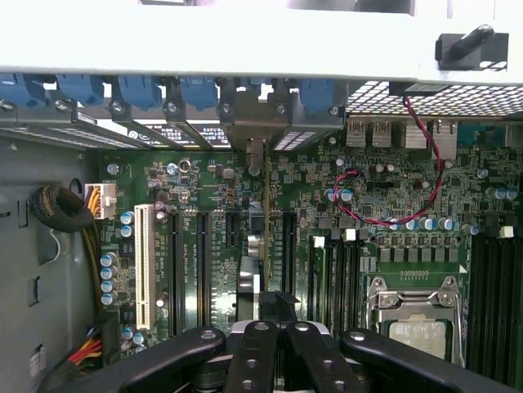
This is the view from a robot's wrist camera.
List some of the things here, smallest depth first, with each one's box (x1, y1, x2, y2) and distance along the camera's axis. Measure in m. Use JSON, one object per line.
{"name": "blue plastic clip", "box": [0, 74, 46, 109], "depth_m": 0.106}
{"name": "blue plastic clip", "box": [56, 75, 104, 106], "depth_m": 0.108}
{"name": "blue plastic clip", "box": [118, 75, 162, 111], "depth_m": 0.108}
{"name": "blue plastic clip", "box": [180, 76, 218, 111], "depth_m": 0.110}
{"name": "blue plastic clip", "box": [298, 79, 334, 112], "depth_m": 0.110}
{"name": "white power connector", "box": [84, 183, 117, 219], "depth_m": 0.209}
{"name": "white PCI slot", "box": [134, 205, 155, 329], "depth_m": 0.221}
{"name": "blue silver capacitor", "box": [120, 211, 134, 225], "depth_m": 0.224}
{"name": "blue silver capacitor", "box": [120, 225, 133, 237], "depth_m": 0.224}
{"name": "blue silver capacitor", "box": [101, 279, 115, 293], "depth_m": 0.226}
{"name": "black memory slot", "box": [226, 211, 240, 248], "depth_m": 0.232}
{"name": "black memory slot", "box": [168, 211, 186, 336], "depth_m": 0.232}
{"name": "black memory slot", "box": [281, 212, 297, 294], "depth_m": 0.233}
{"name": "black memory slot", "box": [196, 212, 212, 326], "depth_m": 0.233}
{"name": "blue silver capacitor", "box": [419, 218, 436, 230], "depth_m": 0.236}
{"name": "black memory slot", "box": [307, 235, 319, 321], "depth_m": 0.237}
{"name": "green motherboard", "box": [100, 133, 523, 365], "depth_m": 0.239}
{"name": "blue silver capacitor", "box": [485, 187, 507, 200], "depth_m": 0.239}
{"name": "blue silver capacitor", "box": [462, 224, 480, 236], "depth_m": 0.239}
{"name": "blue silver capacitor", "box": [506, 188, 518, 201], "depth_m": 0.240}

